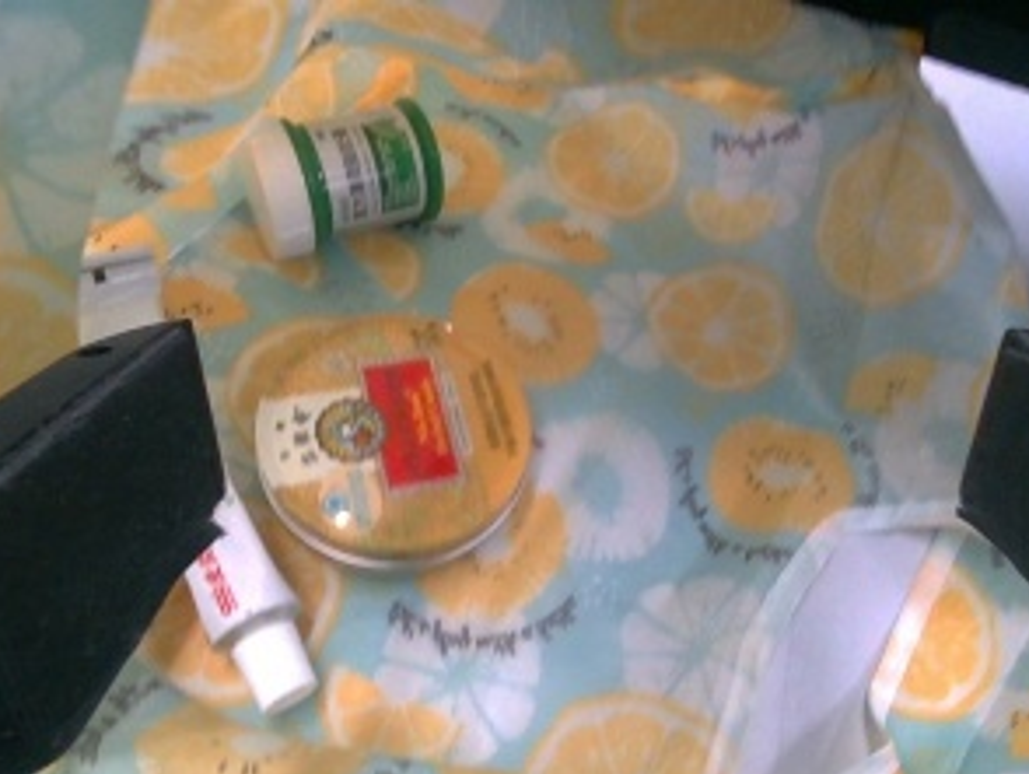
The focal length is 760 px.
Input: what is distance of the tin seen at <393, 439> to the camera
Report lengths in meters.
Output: About 0.193m
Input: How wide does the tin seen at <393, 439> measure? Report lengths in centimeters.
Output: About 6.8cm
